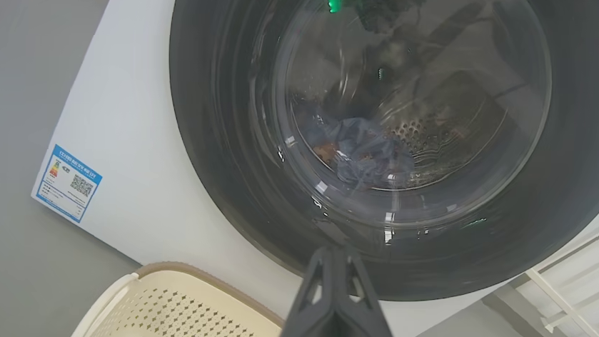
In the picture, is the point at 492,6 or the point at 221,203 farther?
the point at 221,203

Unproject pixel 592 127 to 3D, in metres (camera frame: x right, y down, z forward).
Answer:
(0.294, -0.044, 0.315)

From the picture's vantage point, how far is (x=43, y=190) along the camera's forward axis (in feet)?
1.736

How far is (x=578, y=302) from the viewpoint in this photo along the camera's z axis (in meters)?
1.497

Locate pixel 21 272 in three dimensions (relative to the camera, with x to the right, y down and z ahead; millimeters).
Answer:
(-359, 136, 474)

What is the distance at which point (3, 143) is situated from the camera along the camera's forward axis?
59.5cm

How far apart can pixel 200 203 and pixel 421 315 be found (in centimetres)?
37.4

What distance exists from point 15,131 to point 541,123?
2.522 feet

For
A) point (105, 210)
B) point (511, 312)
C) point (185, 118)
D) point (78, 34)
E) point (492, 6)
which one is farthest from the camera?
point (511, 312)

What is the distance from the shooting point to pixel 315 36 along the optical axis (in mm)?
390

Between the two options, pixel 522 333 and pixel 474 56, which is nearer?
pixel 474 56

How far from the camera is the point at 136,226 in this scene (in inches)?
20.69

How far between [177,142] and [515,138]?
396mm

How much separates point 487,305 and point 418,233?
4.464ft

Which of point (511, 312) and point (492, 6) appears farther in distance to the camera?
point (511, 312)

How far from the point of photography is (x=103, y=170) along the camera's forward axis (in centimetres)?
49.2

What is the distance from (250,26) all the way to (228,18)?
0.020m

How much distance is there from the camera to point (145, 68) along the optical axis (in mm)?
419

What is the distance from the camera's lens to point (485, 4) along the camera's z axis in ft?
1.076

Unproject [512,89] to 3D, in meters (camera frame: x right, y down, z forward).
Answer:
(0.227, -0.085, 0.353)

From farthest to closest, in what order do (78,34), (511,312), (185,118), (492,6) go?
1. (511,312)
2. (78,34)
3. (185,118)
4. (492,6)

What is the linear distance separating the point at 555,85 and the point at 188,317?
0.544m

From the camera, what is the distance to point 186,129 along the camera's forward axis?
1.332 ft
